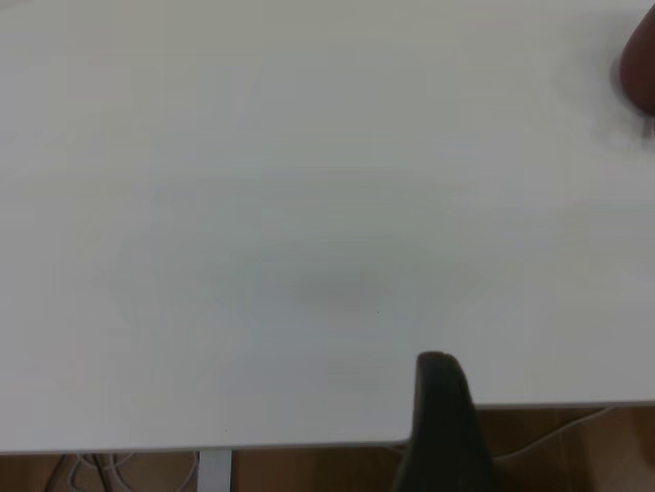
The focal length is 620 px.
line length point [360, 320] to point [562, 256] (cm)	17
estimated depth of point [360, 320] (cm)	49
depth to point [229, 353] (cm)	48
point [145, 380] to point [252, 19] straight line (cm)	35
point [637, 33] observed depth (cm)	54
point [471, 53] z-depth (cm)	59
